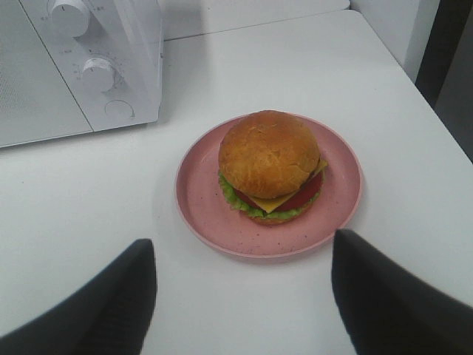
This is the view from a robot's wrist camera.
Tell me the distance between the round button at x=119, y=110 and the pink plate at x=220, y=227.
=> 21.5 centimetres.
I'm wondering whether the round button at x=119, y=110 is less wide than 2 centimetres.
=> No.
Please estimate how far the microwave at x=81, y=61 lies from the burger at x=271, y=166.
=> 26.4 centimetres.
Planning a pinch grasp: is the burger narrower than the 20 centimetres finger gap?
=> Yes.
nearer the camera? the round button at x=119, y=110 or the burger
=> The burger.
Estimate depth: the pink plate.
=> 40.0 centimetres.
